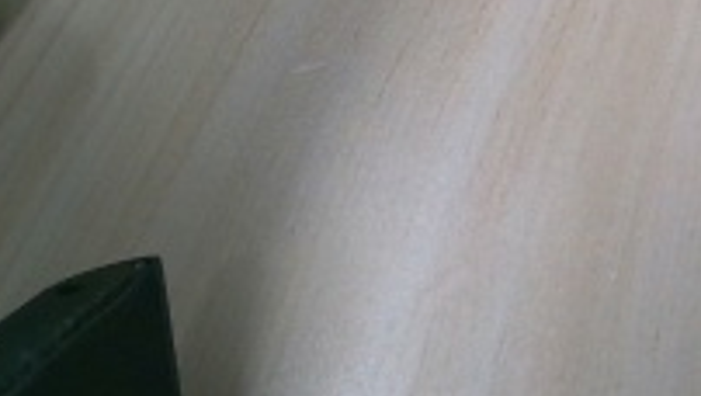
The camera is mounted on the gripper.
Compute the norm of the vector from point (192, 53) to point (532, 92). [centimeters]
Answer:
5.7 cm
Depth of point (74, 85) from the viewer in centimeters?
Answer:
13.2 cm
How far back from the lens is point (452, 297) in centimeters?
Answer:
10.5 cm
